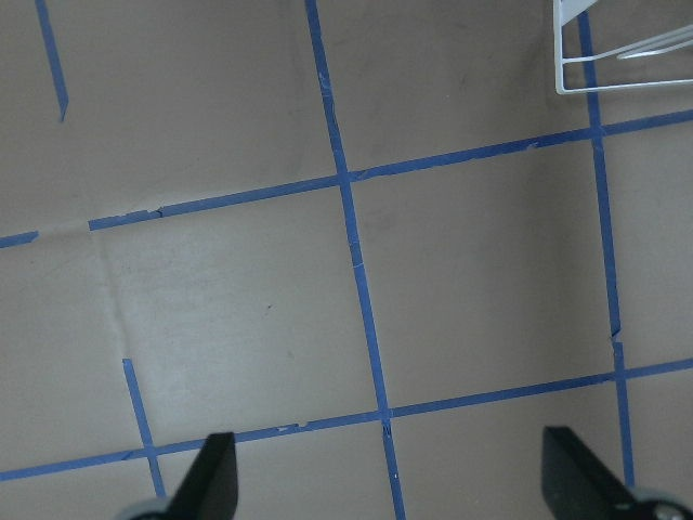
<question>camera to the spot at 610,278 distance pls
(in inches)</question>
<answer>19.1 inches</answer>
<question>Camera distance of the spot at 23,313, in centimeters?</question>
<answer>50.3 centimeters</answer>
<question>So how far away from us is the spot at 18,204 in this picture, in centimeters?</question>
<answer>48.6 centimeters</answer>
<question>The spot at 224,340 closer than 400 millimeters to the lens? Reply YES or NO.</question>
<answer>NO</answer>
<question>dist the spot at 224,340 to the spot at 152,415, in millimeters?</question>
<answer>112 millimeters</answer>
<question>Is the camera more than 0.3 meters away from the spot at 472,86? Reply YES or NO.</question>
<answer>YES</answer>
